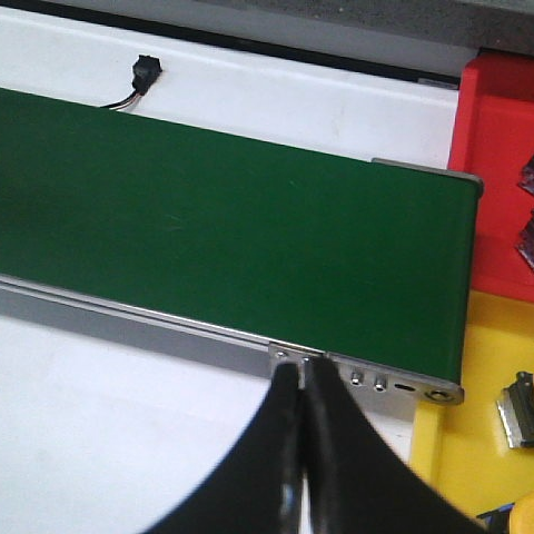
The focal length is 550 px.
Is the yellow tray at x=462, y=455 located on the left relative to the gripper in this image? True or false?
False.
Identify whether the end effector should move up or down in the wrist image to point at the yellow tray at x=462, y=455.
Down.
What distance along the pointing axis separates the jaws from the yellow tray at x=462, y=455?
Approximately 0.183m.
